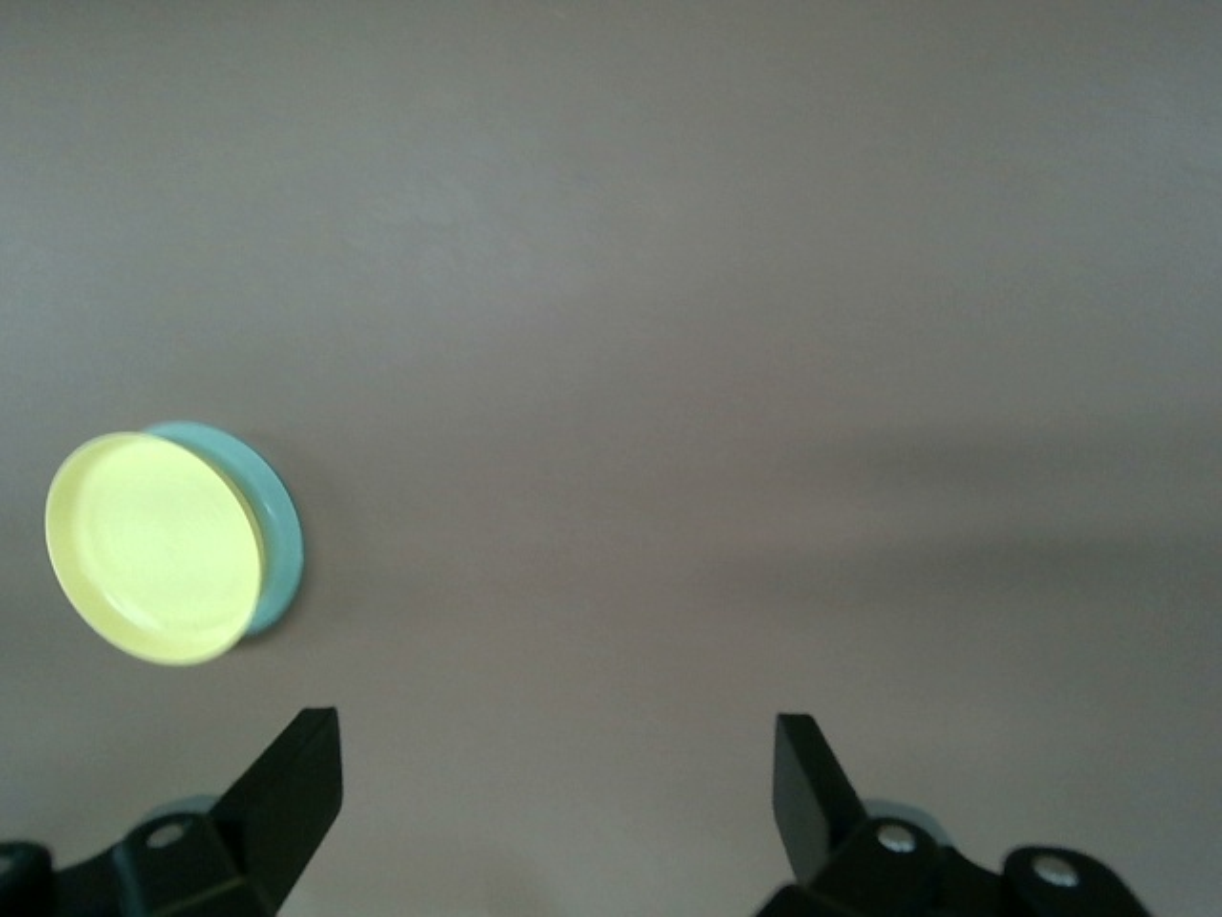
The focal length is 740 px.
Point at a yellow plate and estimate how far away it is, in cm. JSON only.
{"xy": [155, 549], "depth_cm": 58.1}
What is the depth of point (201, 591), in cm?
58.1
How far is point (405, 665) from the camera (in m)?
0.598
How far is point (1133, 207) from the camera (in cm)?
44.7
